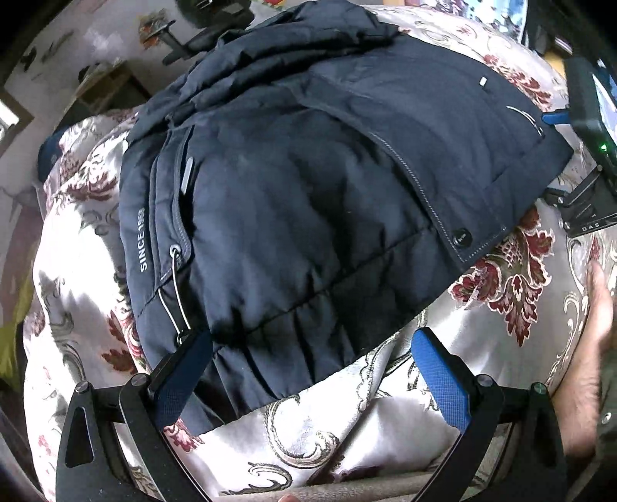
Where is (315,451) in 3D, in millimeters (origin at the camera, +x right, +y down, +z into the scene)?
(4, 116, 109)

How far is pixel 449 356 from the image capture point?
76mm

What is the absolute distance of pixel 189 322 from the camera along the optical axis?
0.351ft

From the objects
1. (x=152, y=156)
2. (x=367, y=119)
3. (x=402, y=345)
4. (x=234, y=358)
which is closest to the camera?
(x=234, y=358)

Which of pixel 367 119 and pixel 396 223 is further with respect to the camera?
pixel 367 119

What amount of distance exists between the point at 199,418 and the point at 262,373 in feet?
0.163

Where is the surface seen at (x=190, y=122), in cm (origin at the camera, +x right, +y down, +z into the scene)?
(-12.9, -14.9, 20.3)

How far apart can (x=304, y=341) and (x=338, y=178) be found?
0.086 meters

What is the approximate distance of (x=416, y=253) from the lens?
117 mm

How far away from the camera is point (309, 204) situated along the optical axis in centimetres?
11.6

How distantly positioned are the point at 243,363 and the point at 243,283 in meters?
0.039

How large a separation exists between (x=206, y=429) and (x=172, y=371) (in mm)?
62

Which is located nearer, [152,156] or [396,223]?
[396,223]

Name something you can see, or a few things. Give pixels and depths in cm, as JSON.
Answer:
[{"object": "dark navy padded jacket", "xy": [308, 201], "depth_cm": 11.6}, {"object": "floral satin bedspread", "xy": [319, 432], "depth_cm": 11.3}]

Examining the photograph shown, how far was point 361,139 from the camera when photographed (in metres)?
0.140

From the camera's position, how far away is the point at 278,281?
0.106 m

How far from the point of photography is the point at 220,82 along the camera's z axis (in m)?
0.215

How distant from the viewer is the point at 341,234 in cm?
11.5
